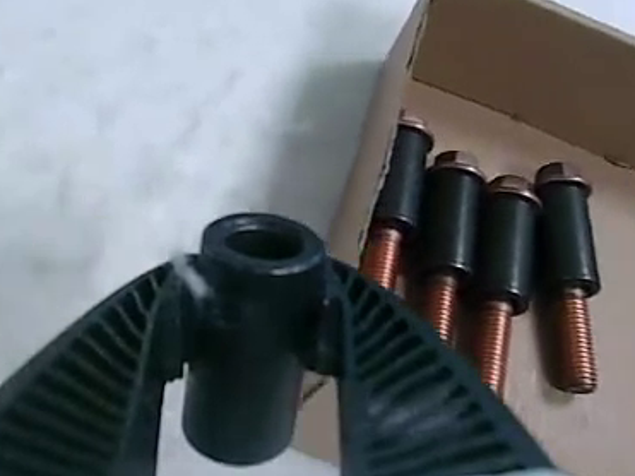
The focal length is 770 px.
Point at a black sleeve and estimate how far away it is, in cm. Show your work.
Pixel: (245, 375)
Opposite edges: (256, 214), (264, 460)
Span in the image = sqrt((264 - 256)^2 + (460 - 214)^2) = 246 px
Physical span: about 4.3 cm
Distance = focal length * physical span / span in the image = 770 * 4.3 / 246 = 13.5 cm
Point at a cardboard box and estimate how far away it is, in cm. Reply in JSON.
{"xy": [584, 69], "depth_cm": 25.7}
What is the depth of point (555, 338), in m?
0.233
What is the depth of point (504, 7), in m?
0.248
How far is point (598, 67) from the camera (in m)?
0.256
